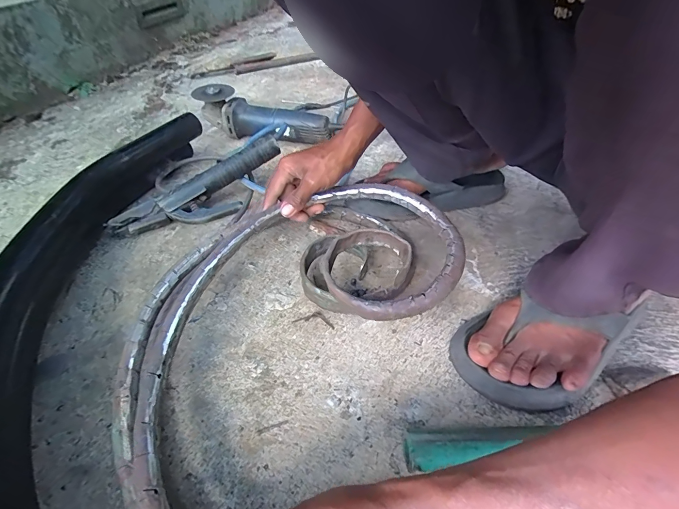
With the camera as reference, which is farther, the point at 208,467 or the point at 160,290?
the point at 160,290

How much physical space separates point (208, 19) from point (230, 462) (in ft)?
5.57

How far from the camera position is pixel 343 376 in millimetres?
361

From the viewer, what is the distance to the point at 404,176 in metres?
0.53

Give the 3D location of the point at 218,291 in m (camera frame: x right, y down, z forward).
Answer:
(-0.155, 0.047, 0.444)

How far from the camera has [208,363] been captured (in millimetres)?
371

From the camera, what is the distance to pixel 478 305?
0.42 m

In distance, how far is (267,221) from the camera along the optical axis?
1.505ft

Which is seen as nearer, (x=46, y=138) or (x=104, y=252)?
(x=104, y=252)

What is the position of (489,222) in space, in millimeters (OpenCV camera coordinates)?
(222, -47, 537)

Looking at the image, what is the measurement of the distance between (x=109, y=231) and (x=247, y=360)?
0.32 meters

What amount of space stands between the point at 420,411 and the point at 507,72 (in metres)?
0.30

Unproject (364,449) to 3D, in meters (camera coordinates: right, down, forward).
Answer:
(0.022, 0.174, 0.310)

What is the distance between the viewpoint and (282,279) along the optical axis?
1.506ft

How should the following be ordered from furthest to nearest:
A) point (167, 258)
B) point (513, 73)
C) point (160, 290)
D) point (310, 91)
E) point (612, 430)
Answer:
point (310, 91), point (167, 258), point (160, 290), point (513, 73), point (612, 430)

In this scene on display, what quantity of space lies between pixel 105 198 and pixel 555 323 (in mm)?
563

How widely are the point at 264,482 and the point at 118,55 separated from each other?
4.322 ft

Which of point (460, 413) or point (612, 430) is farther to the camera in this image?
point (460, 413)

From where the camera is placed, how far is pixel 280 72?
3.571 ft

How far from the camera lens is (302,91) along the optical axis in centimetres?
96.0

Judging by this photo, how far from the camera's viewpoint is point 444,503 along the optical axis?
0.608 ft

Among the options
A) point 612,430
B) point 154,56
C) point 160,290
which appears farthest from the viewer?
point 154,56

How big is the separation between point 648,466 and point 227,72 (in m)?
1.21
